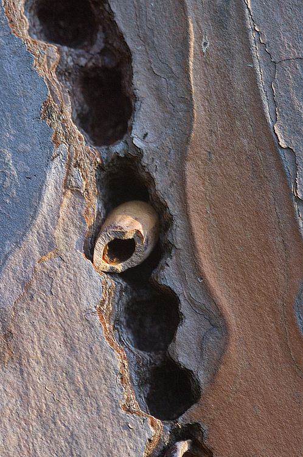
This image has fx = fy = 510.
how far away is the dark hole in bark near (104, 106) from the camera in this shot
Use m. 0.134 meters.
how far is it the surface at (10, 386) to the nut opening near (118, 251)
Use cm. 4.0 centimeters.
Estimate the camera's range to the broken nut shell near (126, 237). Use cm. 12.0 centimeters.
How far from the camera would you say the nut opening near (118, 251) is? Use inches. 5.0 inches.
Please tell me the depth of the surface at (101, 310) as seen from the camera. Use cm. 12.3 centimeters.
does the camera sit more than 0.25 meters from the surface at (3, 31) Nope.
